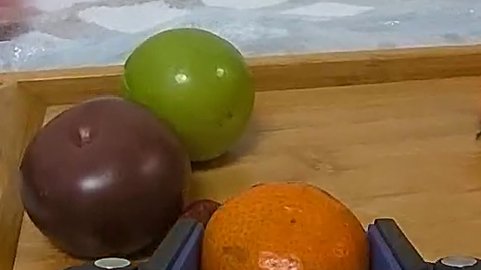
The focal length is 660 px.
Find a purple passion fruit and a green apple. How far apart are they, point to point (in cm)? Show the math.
Purple passion fruit: pixel (104, 176), depth ~ 21.9 cm
Green apple: pixel (192, 92), depth ~ 27.0 cm
Difference in the image plane ~ 3.6 cm
Depth difference = 27.0 - 21.9 = 5.1 cm
Straight-line distance = sqrt(difference in the image plane**2 + depth difference**2) = sqrt(3.6**2 + 5.1**2) = 6.2 cm
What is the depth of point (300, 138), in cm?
31.8
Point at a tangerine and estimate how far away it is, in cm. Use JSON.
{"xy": [283, 264], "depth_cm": 13.4}
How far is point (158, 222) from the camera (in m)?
0.226
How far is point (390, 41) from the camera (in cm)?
48.2
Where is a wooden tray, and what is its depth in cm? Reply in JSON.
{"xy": [364, 135], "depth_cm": 32.2}
